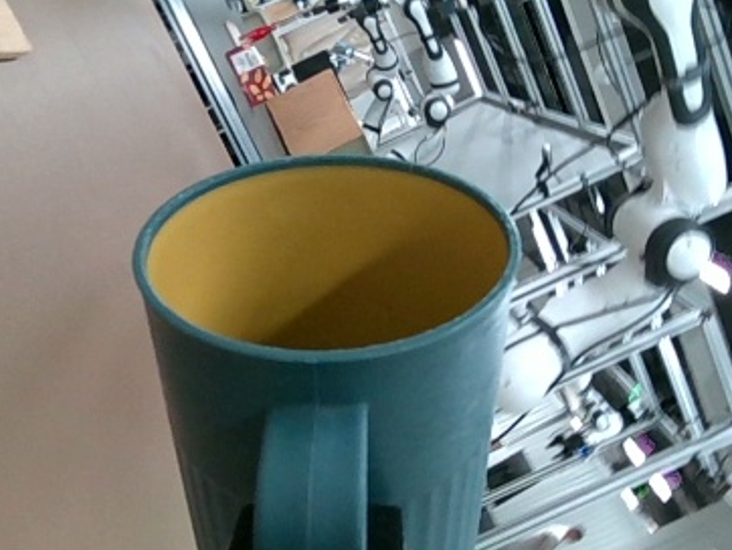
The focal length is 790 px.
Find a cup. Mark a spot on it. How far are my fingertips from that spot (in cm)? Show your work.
Where the fingertips would meet: at (318, 549), depth ≈ 16.4 cm
Cup: at (328, 294), depth ≈ 20.3 cm
Forward = object depth - fingertip depth = 20.3 - 16.4 = 3.9 cm
Right of the fingertips ≈ 0.0 cm
Down from the fingertips ≈ -5.2 cm
Straight-line distance = √(forward² + right² + down²) = √(3.9² + 0.0² + (-5.2)²) = 6.5 cm
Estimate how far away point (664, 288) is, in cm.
125.4
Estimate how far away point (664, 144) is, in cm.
119.1
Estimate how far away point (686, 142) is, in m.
1.174
